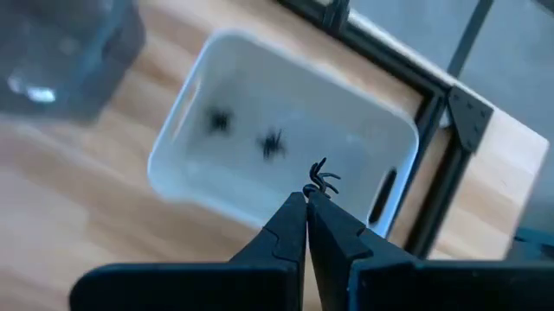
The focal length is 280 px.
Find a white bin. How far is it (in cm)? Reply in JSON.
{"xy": [210, 169], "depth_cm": 28.8}
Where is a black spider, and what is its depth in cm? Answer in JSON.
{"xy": [272, 146], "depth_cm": 30.1}
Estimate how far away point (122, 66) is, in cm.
27.7
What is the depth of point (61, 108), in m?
0.265
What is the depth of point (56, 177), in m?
0.262
